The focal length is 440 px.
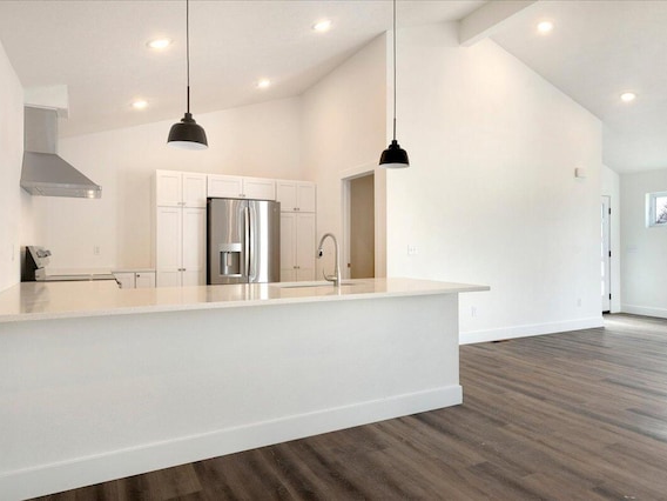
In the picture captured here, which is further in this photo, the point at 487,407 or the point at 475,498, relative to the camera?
the point at 487,407

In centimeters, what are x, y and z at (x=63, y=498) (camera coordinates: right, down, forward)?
(-127, 117, 210)

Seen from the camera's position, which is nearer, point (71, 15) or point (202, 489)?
point (202, 489)

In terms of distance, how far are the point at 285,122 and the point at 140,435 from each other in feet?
17.9

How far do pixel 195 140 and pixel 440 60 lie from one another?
3.56 meters

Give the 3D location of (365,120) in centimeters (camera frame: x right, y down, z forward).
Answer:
(38, -150, 514)

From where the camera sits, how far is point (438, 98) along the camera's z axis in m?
5.12

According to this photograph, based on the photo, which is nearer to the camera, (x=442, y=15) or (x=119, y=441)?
(x=119, y=441)

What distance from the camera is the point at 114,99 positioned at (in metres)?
4.49

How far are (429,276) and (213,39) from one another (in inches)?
127

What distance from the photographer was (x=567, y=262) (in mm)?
6079

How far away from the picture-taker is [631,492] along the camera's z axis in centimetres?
212

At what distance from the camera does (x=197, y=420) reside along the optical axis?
2497 mm

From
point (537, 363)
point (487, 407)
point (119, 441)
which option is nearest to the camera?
point (119, 441)

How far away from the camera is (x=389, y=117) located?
476cm

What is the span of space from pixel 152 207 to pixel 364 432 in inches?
176

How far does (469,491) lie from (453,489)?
0.07m

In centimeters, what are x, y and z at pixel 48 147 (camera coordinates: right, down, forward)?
(-252, -91, 395)

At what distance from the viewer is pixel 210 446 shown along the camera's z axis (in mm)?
2506

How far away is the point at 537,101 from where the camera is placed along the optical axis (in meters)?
5.84

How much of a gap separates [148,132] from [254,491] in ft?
17.2

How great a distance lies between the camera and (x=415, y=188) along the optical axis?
16.3ft

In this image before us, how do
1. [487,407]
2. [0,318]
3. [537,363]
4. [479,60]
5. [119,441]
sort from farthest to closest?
1. [479,60]
2. [537,363]
3. [487,407]
4. [119,441]
5. [0,318]
